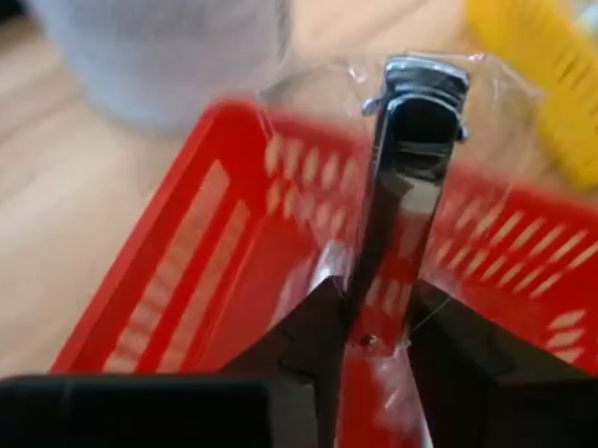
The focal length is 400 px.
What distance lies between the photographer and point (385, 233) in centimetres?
7.4

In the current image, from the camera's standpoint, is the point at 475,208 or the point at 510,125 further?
the point at 510,125

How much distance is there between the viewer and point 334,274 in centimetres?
15.0

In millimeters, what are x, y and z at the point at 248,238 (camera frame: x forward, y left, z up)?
(165, 20, -6)

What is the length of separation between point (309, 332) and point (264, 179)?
8.8 cm

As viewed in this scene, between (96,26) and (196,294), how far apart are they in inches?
3.77

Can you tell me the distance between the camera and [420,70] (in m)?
0.069

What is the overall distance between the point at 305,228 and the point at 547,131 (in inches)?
5.11

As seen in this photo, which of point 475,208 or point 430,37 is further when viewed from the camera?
point 430,37

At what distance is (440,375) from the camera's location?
0.244 feet

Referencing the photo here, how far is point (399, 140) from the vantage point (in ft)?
0.220

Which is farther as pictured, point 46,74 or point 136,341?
point 46,74

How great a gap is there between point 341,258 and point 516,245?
0.063 m

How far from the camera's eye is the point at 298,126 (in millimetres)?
128

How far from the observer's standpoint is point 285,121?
0.129 m

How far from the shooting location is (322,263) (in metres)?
0.155

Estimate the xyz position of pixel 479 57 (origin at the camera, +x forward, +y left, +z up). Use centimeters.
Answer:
(21.1, -9.8, 9.1)
